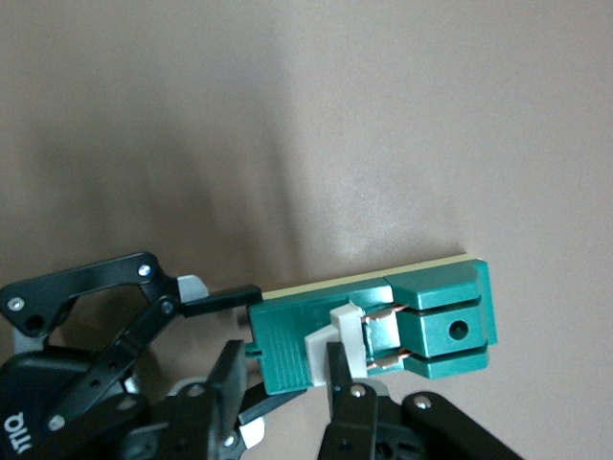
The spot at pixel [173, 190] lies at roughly 19.4 cm from the camera.
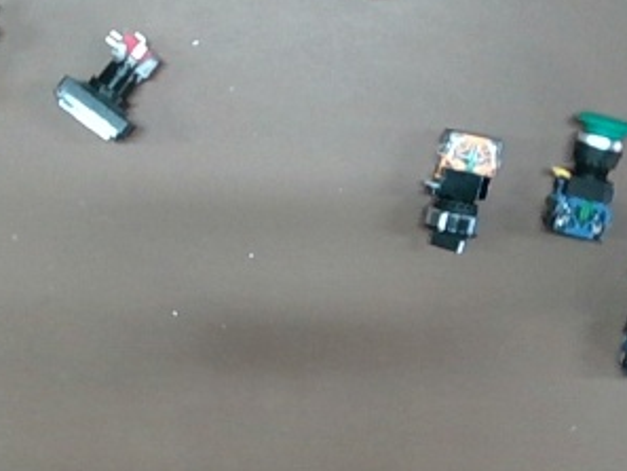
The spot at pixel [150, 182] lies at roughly 54.6 cm from the camera.
